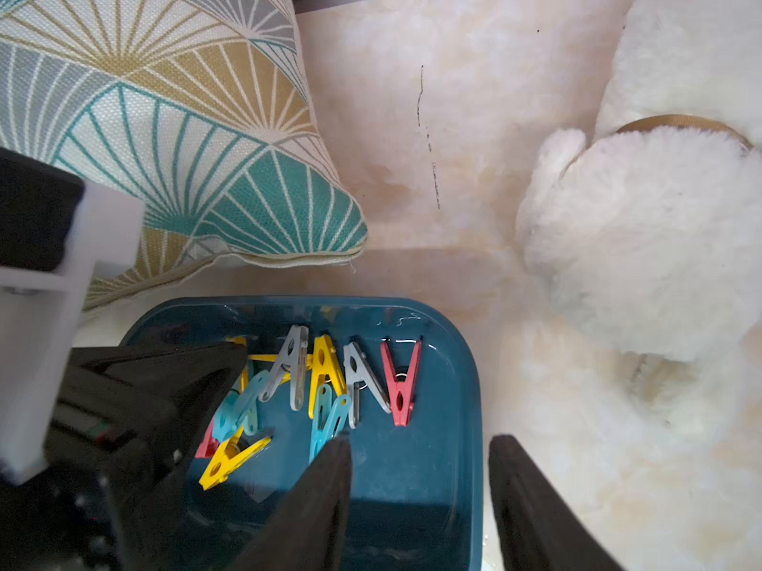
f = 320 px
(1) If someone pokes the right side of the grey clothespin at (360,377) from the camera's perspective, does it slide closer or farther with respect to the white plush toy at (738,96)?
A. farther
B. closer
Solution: A
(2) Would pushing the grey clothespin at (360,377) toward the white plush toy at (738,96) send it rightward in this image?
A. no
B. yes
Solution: B
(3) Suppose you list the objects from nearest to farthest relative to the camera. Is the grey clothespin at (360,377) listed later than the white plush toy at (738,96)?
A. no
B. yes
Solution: B
